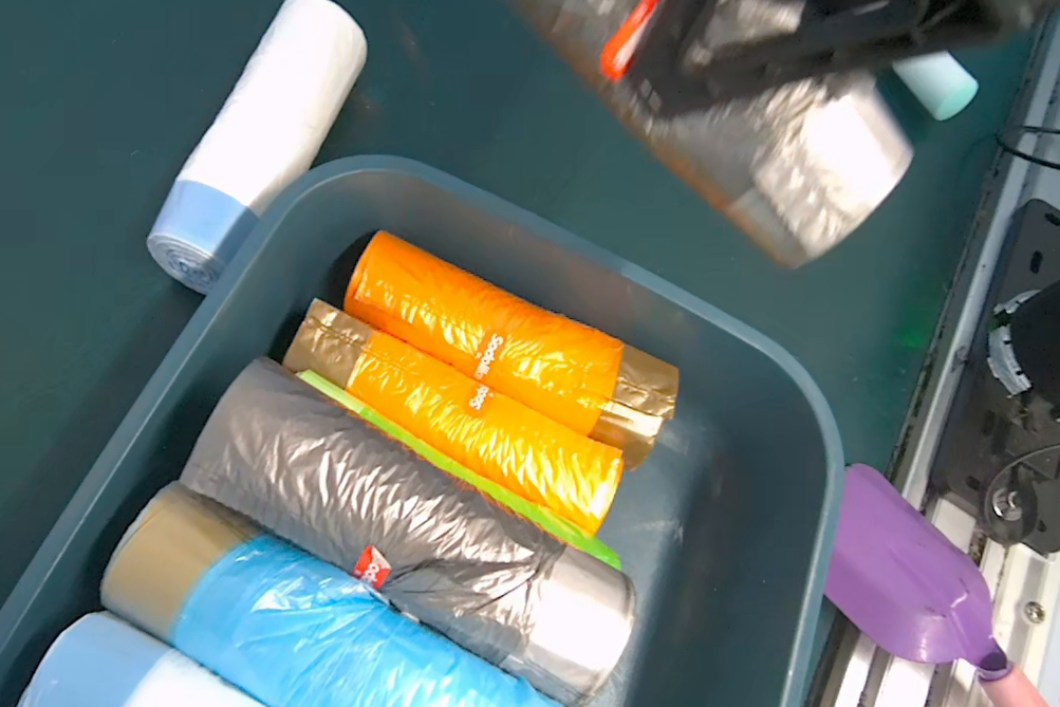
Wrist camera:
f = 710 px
Measured along its longest side, the grey roll near column 287, row 461 is about 15.0cm.
Of the grey roll near column 287, row 461 and the white roll near column 287, row 95, the shallower in depth is the grey roll.
